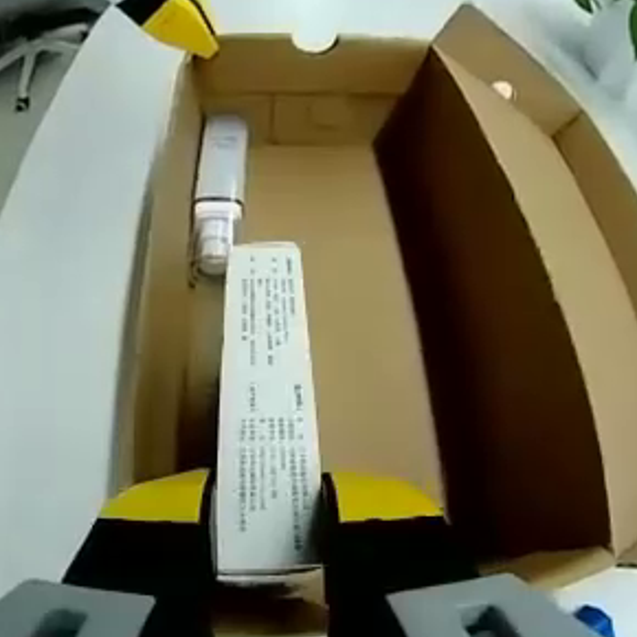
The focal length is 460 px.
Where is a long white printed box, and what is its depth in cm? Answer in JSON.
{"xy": [271, 460], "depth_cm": 11.3}
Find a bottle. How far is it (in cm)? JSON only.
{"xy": [227, 135], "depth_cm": 28.6}
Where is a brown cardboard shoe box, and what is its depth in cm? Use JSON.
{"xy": [510, 356], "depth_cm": 18.1}
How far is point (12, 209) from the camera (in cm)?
29.2
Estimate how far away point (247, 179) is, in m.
0.30
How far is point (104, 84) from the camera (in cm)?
37.7
